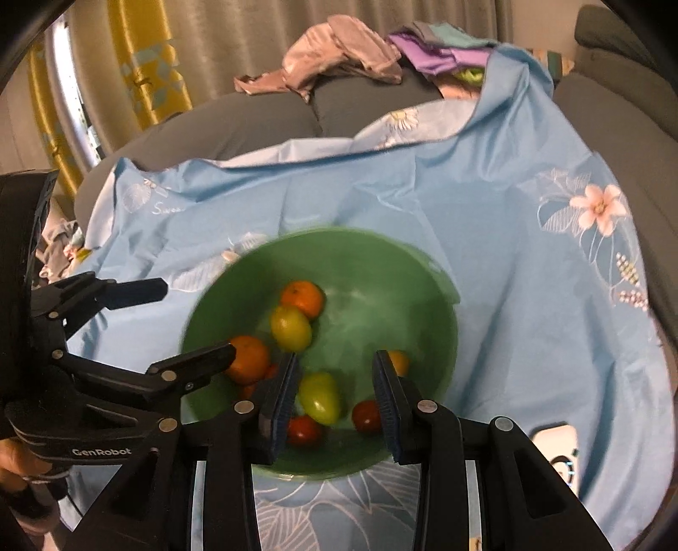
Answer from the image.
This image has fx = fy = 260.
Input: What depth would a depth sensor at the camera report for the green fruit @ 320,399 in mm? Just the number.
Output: 183
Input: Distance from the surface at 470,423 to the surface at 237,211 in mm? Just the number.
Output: 461
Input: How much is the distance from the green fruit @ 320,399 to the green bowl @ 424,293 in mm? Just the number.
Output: 113
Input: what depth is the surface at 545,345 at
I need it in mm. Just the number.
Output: 210
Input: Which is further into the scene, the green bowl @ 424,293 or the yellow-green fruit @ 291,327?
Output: yellow-green fruit
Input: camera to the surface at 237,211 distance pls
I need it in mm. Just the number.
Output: 430
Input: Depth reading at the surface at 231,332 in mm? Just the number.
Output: 238
